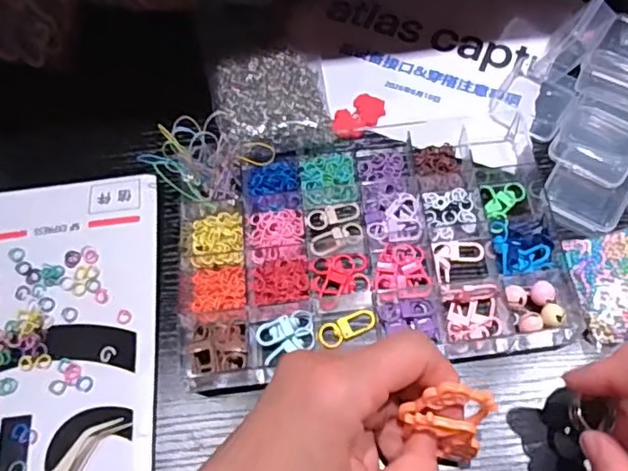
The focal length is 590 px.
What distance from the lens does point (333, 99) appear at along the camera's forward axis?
388mm

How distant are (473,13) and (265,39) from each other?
146mm

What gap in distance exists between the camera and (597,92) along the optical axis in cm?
35.6

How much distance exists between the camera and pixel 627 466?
0.225 metres

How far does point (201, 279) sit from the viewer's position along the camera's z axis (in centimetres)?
33.7

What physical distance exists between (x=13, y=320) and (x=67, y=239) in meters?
0.053

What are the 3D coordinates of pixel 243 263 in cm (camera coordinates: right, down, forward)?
(-3.9, 1.7, 33.7)

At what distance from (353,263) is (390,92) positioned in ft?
0.418

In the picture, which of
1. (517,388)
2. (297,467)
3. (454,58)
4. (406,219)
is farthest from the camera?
(454,58)

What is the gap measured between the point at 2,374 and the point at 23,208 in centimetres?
17.5

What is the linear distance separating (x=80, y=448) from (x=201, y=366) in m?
0.070

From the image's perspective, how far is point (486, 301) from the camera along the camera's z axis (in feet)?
1.049

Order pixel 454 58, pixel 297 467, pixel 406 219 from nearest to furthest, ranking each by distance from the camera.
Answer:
pixel 297 467 → pixel 406 219 → pixel 454 58

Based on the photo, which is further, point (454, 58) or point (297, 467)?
point (454, 58)

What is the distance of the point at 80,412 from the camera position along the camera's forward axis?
316 mm

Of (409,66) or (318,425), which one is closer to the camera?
(318,425)

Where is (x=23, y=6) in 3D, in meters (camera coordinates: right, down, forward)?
(-0.188, -0.149, 0.411)

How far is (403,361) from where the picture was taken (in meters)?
0.237

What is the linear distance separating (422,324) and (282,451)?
117 millimetres

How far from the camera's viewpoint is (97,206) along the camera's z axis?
36.1cm

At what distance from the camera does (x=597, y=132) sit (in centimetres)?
34.3

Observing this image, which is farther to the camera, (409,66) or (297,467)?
(409,66)

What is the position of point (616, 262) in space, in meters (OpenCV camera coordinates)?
(0.166, 0.015, 0.308)
